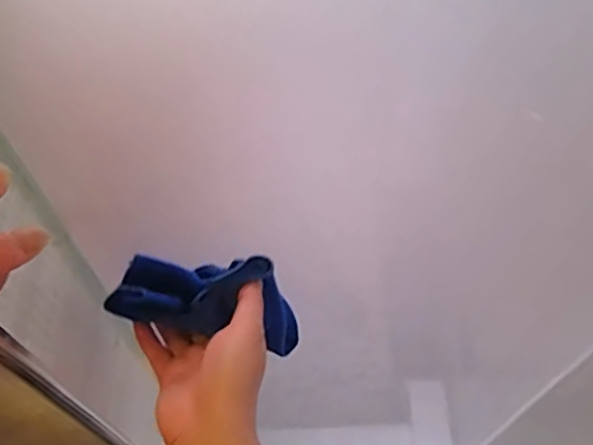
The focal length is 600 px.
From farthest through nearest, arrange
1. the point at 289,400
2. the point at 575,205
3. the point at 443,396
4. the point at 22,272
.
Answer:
the point at 289,400 → the point at 443,396 → the point at 575,205 → the point at 22,272

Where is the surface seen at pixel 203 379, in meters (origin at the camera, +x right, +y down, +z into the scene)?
(-0.063, 0.107, 0.410)

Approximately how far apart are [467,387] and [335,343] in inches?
14.16

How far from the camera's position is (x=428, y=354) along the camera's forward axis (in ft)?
4.733

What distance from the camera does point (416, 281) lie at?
1.497 meters

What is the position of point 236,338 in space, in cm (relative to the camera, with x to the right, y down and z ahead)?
(-4.2, 8.2, 42.6)

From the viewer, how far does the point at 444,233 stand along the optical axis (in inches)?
57.87

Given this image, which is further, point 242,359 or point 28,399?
point 28,399

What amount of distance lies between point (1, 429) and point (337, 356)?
80.7 centimetres

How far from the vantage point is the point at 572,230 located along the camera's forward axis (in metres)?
1.267

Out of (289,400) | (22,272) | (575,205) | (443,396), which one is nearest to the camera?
(22,272)

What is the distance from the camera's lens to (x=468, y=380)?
1.369m

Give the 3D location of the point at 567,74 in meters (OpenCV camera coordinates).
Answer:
(0.563, -0.307, 1.220)

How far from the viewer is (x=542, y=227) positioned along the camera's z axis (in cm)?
132.0

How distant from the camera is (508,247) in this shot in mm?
1376

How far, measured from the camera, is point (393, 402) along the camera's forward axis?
1458 mm

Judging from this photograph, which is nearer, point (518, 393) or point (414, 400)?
point (518, 393)

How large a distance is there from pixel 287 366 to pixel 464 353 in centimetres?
46.3

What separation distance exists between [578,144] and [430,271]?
0.455 metres

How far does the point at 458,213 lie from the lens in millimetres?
1445

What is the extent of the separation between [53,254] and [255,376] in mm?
166

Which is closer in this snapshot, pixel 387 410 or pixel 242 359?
pixel 242 359

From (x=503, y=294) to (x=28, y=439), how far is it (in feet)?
3.799
